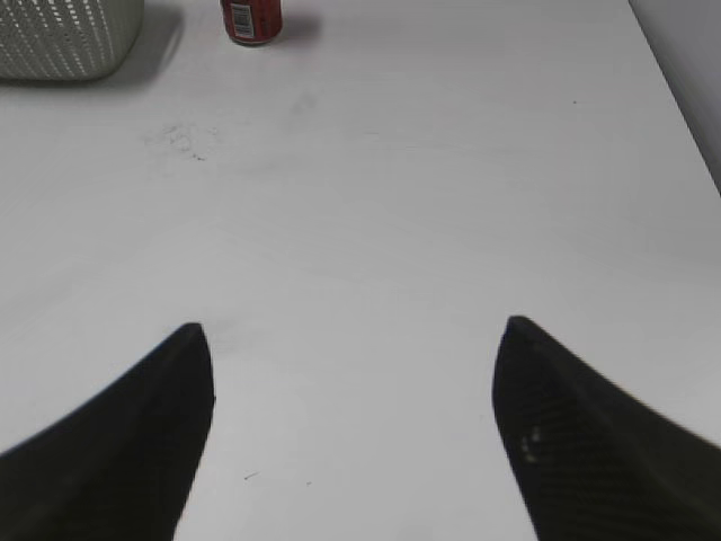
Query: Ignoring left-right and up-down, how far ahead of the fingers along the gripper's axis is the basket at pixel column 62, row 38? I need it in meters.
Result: 0.375
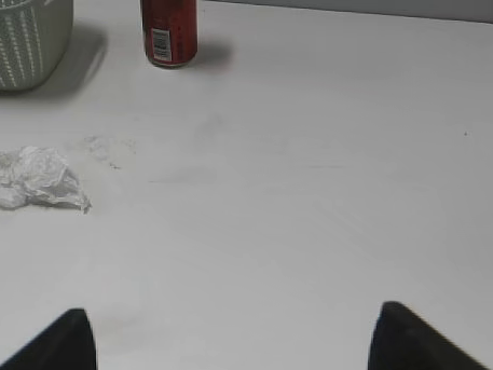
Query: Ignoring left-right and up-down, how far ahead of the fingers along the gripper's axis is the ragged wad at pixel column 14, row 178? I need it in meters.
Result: 0.310
